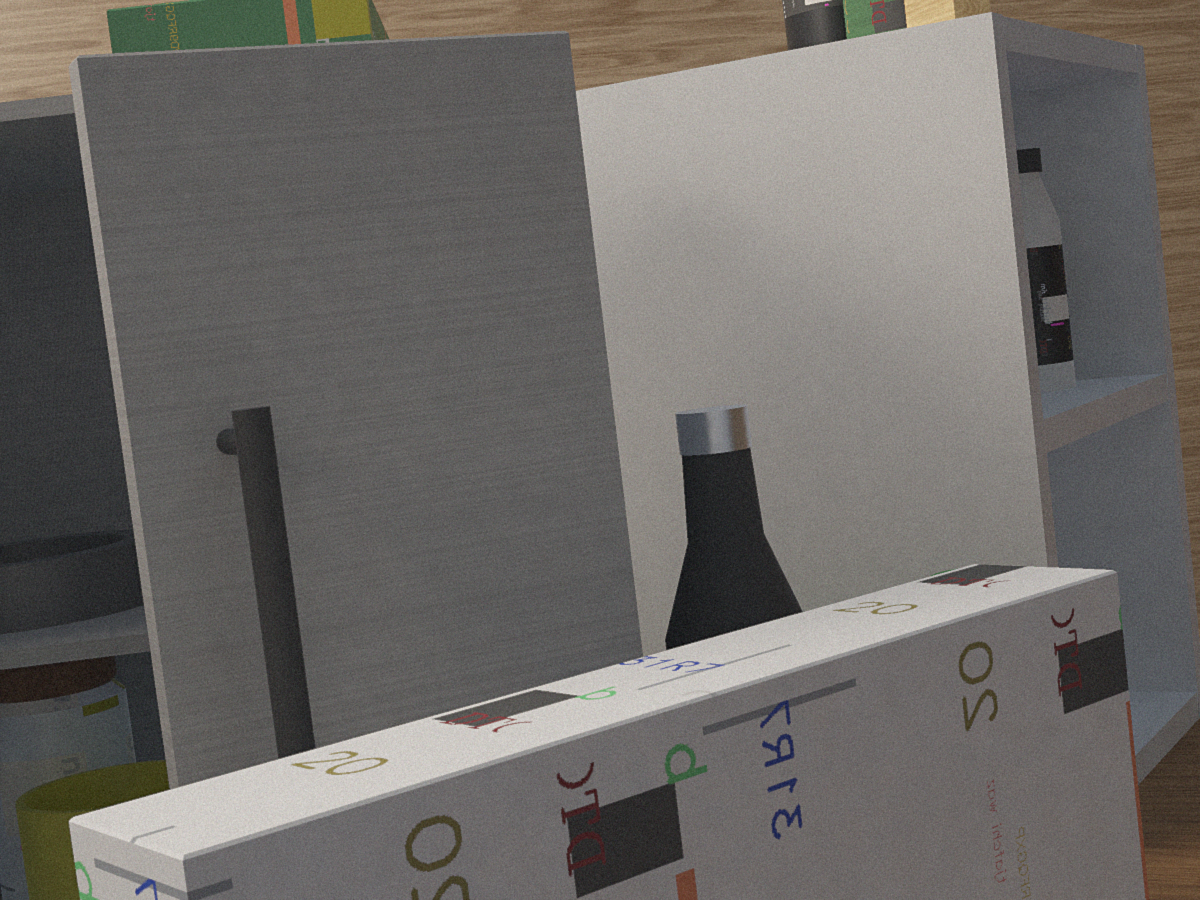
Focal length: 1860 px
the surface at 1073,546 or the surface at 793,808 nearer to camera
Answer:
surface at 793,808
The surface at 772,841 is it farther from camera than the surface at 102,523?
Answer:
no
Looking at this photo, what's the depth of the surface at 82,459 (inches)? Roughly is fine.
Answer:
35
